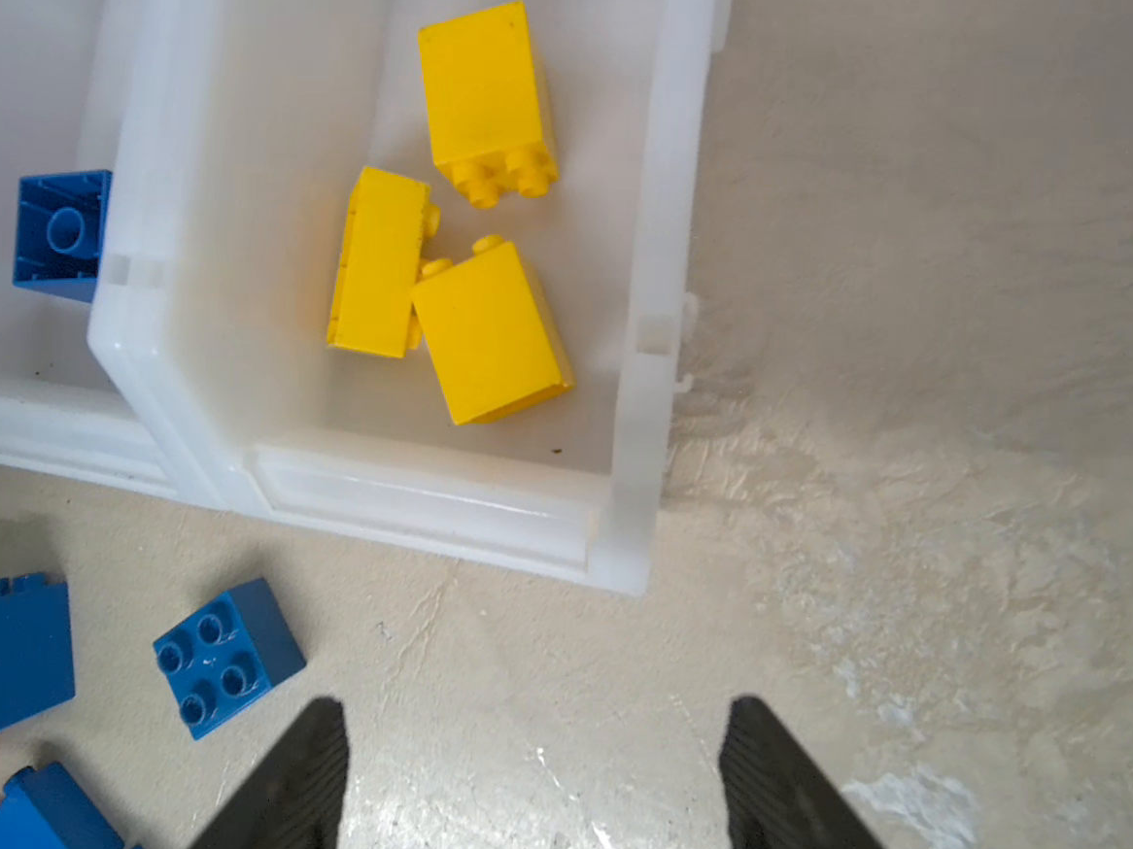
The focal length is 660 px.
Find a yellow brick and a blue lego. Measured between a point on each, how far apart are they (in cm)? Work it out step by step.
Yellow brick: pixel (484, 84), depth ≈ 18.4 cm
Blue lego: pixel (231, 656), depth ≈ 20.6 cm
Difference across the image ≈ 17.8 cm
Depth difference = 20.6 − 18.4 = 2.2 cm
Distance = √(difference across the image² + depth difference²) = √(17.8² + 2.2²) = 17.9 cm
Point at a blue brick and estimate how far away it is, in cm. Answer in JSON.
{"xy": [63, 202], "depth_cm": 21.1}
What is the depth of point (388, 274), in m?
0.187
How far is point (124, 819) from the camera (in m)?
0.231
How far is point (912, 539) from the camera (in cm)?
18.5
